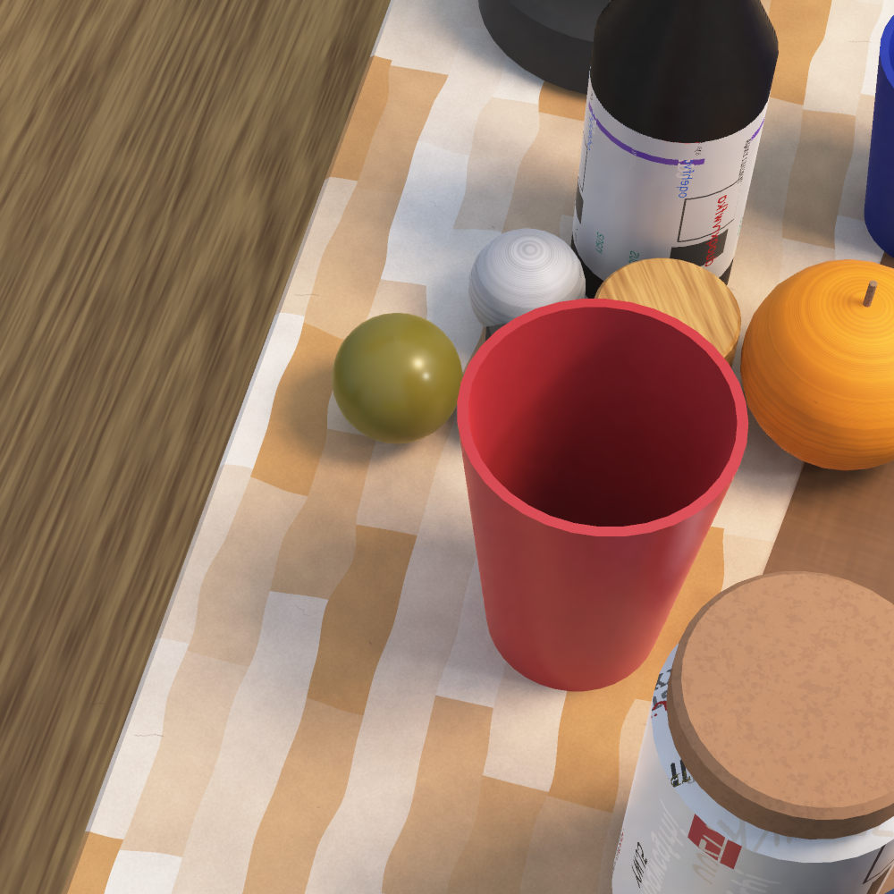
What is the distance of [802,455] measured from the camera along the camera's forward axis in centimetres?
61.6

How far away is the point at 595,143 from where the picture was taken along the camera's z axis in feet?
2.036

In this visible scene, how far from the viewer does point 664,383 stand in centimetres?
55.0

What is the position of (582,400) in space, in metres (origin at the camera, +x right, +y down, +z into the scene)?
(0.040, -0.014, 0.566)

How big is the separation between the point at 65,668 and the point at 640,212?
869 millimetres

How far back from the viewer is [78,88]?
171.6cm

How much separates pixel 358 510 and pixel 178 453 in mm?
890

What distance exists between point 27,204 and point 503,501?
1.218 metres

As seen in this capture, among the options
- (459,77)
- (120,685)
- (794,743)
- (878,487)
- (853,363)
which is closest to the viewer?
(794,743)

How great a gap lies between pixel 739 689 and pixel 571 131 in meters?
0.329

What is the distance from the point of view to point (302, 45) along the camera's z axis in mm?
1753

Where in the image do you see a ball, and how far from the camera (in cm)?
(523, 275), 63.5 cm

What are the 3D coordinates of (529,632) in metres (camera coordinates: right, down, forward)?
(0.024, 0.054, 0.562)

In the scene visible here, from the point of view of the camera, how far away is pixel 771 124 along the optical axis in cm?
72.7

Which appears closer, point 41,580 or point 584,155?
point 584,155

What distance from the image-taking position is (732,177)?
0.619 metres

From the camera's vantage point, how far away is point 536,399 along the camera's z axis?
56.0cm

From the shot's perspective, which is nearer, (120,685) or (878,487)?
(878,487)
